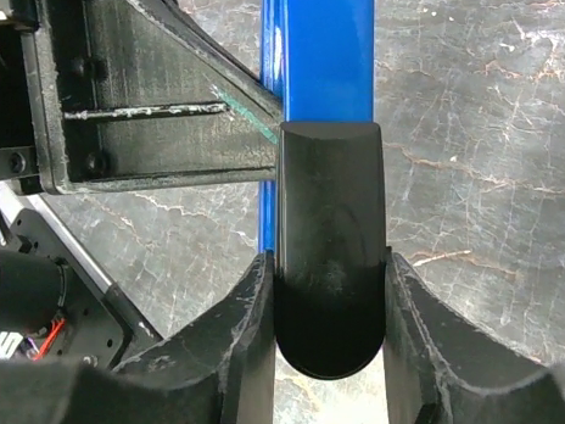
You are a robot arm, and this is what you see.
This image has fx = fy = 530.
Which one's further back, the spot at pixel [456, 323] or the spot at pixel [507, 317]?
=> The spot at pixel [507, 317]
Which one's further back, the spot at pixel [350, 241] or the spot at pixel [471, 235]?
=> The spot at pixel [471, 235]
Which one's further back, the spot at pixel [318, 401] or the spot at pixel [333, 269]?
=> The spot at pixel [318, 401]
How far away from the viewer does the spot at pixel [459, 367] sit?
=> 0.069 meters
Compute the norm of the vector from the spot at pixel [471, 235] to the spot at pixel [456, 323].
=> 0.208 meters
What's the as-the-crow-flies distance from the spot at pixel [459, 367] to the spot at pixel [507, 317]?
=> 0.218 meters
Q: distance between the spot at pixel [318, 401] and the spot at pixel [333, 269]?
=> 0.206 meters
